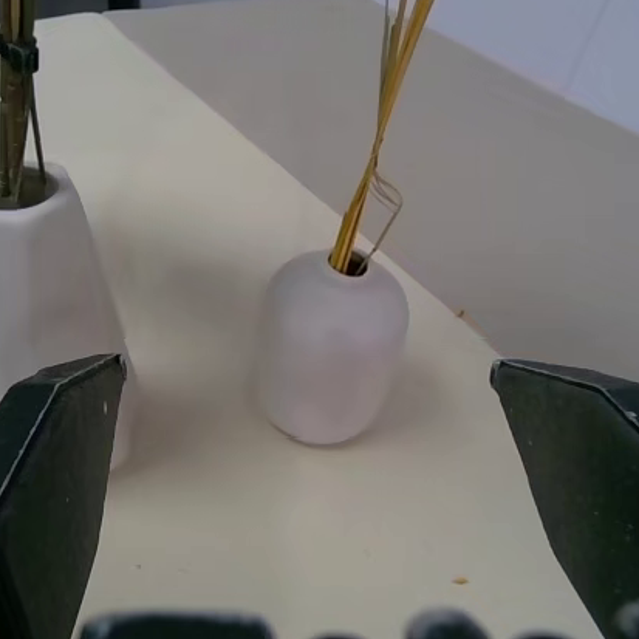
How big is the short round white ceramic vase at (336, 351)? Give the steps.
Real size ≈ 6.6 cm
Opposite edges: (260, 335), (396, 364)
Apparent size = √((396 − 260)² + (364 − 335)²) = 139 px
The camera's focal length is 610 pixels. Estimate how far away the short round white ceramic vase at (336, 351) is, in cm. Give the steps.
Depth = focal length × real size ÷ apparent size = 610 × 6.6 ÷ 139 = 29.0 cm
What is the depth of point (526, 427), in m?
0.093
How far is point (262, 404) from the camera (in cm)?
31.0
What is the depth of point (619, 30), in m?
0.622
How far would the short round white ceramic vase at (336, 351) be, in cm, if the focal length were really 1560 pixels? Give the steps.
Depth = focal length × real size ÷ apparent size = 1560 × 6.6 ÷ 139 = 74.1 cm
